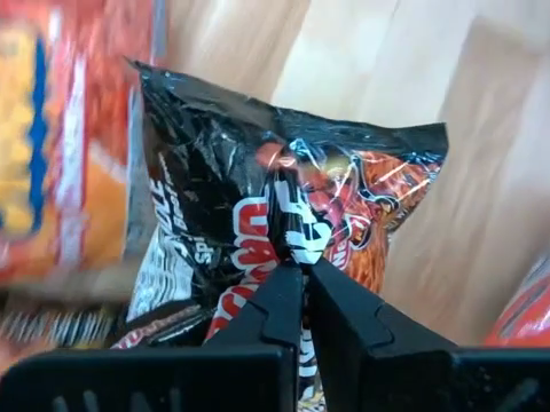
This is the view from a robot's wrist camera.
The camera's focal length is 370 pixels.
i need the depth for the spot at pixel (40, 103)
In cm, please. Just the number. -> 12.7
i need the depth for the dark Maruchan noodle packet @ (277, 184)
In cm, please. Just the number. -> 10.2
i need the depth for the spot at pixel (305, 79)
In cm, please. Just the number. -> 19.2
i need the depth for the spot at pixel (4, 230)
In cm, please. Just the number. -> 12.1
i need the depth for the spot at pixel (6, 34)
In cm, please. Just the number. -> 12.6
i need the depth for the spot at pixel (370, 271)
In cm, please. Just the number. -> 12.7
